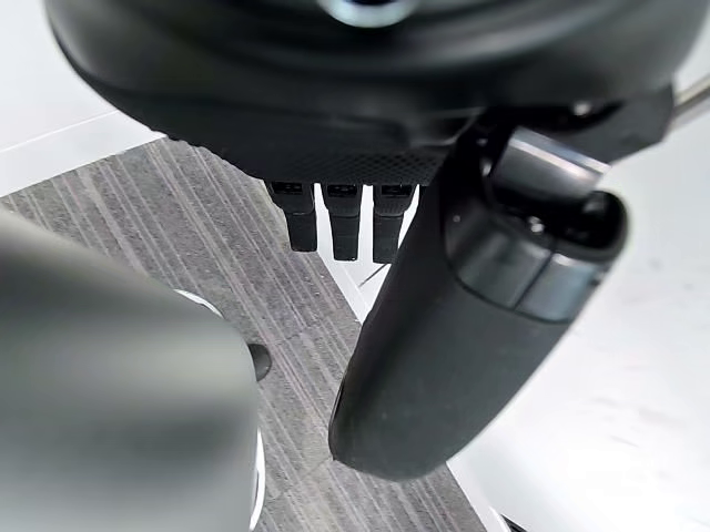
(1) Camera distance of the surface at (608,390), in meters? Number only.
Solution: 0.226
(2) Give me the range from the camera to the surface at (150,196). [meters] Number only.
Solution: 0.620
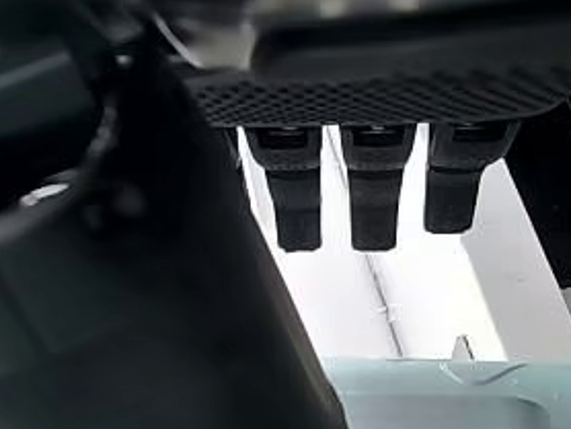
(3) Camera distance of the surface at (5,33), in meters? Number only.
Solution: 0.052
(4) Give me the range from the camera to the surface at (563,280). [meters] Number only.
Solution: 0.332
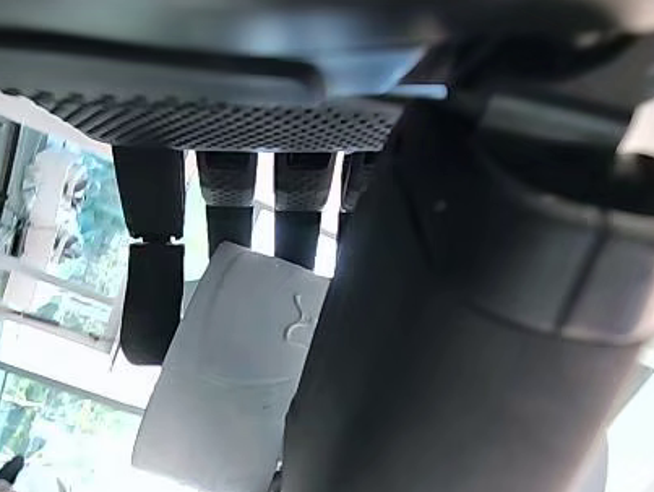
(5) Camera distance of the surface at (278,156), in meters? Number only.
Solution: 0.148
(6) Give me the range from the camera to the surface at (242,435). [meters] Number only.
Solution: 0.101
